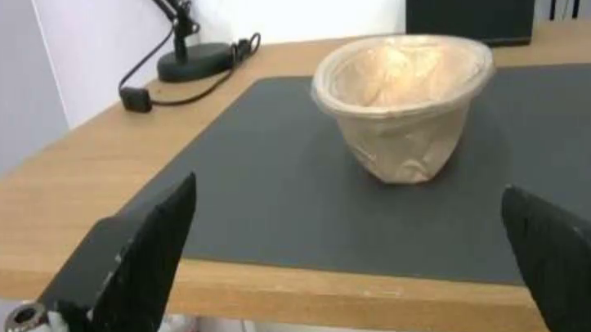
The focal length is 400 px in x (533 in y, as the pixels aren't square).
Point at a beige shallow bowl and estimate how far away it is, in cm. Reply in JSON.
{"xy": [411, 122], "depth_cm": 27.2}
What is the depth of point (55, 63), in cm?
99.7
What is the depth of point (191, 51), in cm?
76.6
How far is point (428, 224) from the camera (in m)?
0.299
